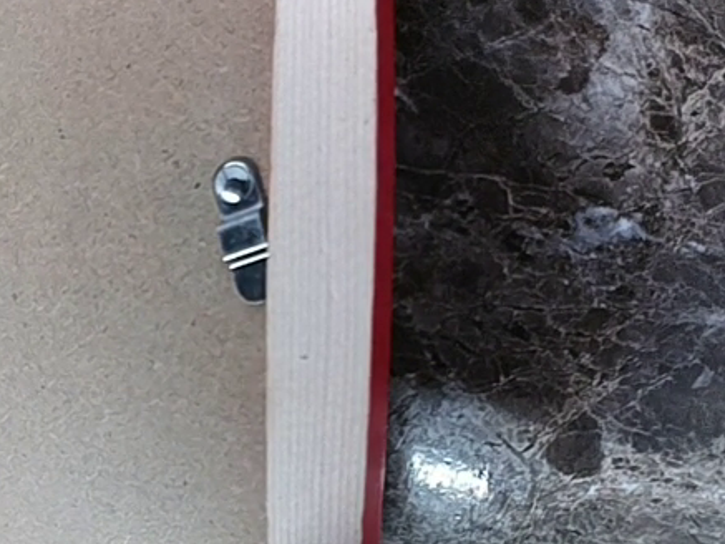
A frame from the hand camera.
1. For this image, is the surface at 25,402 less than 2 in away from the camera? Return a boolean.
false
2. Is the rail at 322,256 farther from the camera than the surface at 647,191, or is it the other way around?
the surface at 647,191
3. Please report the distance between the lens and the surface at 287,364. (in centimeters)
roughly 7.5 cm
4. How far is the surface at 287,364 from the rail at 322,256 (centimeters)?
roughly 1.5 cm
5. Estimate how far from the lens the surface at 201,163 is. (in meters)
roughly 0.116 m
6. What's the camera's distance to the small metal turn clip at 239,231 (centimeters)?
roughly 11.8 cm
